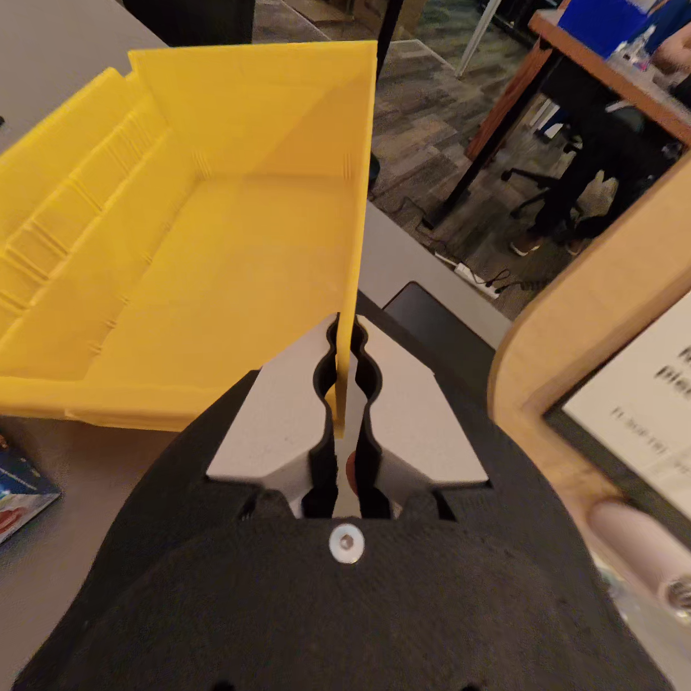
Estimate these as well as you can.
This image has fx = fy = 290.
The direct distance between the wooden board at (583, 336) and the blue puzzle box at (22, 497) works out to 25.9 cm.
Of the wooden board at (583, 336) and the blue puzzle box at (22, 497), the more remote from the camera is the blue puzzle box.
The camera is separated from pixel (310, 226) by 27.1 cm.
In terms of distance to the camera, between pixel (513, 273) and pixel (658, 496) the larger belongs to pixel (513, 273).
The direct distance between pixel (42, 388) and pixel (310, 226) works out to 21.8 cm.
